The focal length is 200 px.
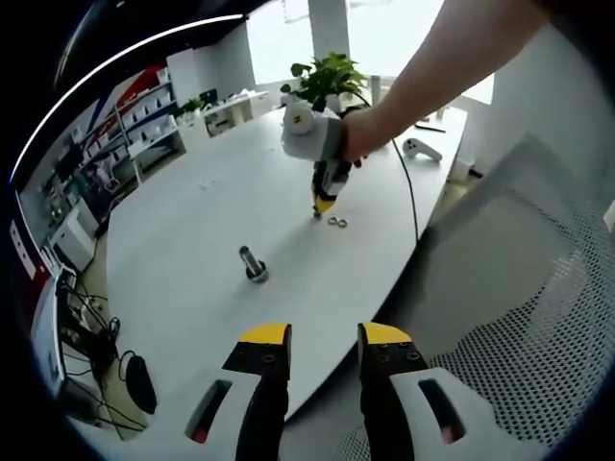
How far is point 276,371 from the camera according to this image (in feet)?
0.209

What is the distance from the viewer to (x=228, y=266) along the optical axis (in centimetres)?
33.6

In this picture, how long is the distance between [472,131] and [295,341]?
2.423 m

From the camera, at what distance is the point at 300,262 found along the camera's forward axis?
0.329 m

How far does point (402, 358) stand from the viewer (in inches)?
2.79

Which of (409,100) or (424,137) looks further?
(424,137)

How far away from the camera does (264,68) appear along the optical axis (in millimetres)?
2774

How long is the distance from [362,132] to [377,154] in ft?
1.240

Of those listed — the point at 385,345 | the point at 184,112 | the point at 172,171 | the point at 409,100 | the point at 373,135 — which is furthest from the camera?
the point at 184,112

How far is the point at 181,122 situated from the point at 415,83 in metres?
3.537

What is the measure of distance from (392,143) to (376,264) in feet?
1.687

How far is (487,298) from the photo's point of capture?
16.8cm

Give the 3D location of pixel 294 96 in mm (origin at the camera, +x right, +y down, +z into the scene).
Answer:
(-130, -654, 799)

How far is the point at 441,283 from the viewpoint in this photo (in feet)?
0.850

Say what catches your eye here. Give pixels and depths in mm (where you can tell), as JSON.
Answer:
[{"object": "white controller", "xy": [421, 149], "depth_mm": 523}, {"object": "potted plant", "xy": [327, 76], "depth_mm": 730}, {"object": "mesh-backed chair", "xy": [520, 317]}, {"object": "stud", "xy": [254, 264], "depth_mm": 288}]

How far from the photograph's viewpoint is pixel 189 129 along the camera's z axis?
2098 millimetres

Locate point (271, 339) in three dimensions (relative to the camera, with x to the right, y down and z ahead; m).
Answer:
(-0.024, 0.050, 0.086)

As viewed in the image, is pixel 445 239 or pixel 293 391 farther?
pixel 445 239
